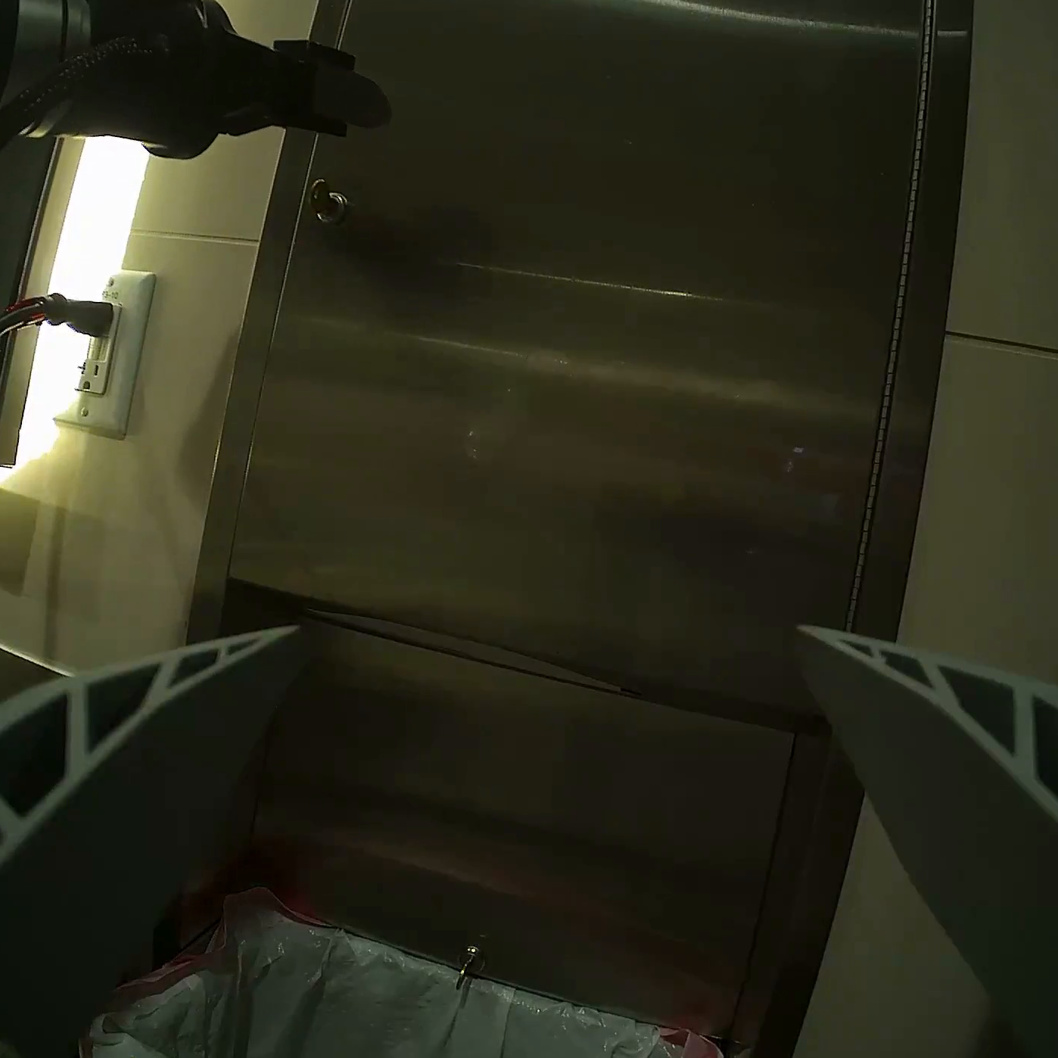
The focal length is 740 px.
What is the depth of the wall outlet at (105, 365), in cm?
54.0
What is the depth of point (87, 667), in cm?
50.1
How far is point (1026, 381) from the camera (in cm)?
39.6
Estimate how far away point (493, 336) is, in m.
0.451
